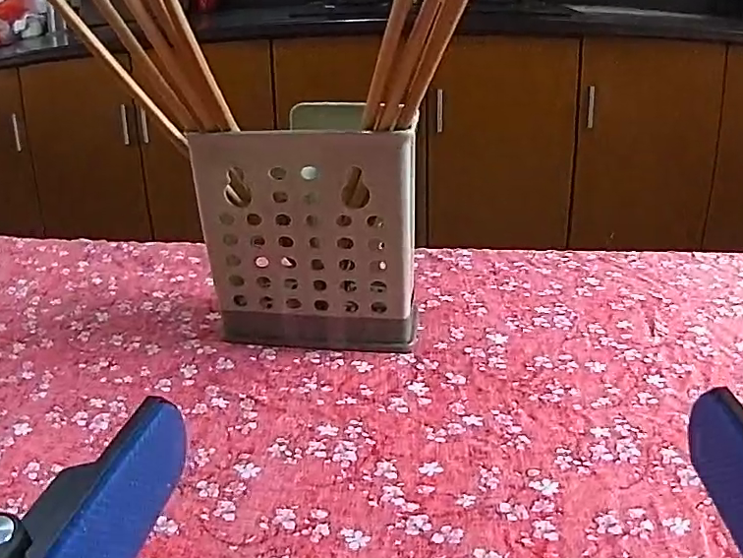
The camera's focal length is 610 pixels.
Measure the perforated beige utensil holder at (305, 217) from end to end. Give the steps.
True size ≈ 15.0 cm
Endpoints: (302, 105), (303, 345)
Apparent size = sqrt((303 - 302)^2 + (345 - 105)^2) = 240 px
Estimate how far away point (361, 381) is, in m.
0.339
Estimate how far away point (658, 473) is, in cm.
26.7
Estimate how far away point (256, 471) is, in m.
0.268
